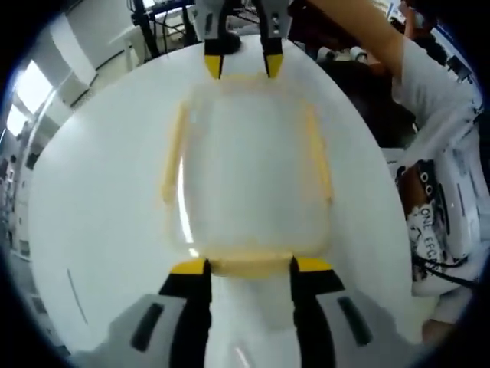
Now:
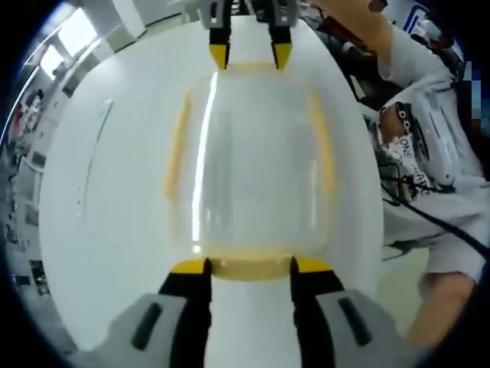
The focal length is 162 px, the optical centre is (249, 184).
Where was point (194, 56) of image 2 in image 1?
[128, 189]
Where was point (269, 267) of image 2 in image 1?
moved
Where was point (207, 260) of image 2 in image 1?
on the gripper
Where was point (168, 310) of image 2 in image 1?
on the gripper
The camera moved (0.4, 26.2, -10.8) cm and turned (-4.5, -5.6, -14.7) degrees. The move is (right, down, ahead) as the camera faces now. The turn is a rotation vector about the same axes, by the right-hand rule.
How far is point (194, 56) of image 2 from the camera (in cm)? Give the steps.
Match in image 1: (128, 189)
Lens distortion: too large to triangulate
Estimated depth ~ 27.8 cm
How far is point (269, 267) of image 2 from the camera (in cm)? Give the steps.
Match in image 1: it moved, so can't triangulate
Estimated depth ~ 10.4 cm
